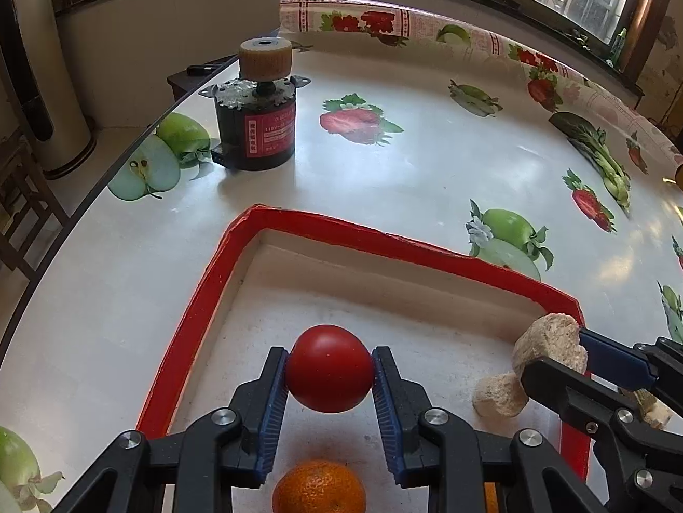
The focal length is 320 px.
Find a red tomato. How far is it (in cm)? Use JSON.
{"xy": [329, 368], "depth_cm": 10.1}
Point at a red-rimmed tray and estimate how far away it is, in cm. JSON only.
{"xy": [200, 307], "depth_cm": 13.3}
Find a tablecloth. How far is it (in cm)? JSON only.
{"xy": [423, 167], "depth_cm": 23.9}
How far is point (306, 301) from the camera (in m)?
0.17
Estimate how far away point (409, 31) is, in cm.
29.7
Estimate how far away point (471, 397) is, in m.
0.14
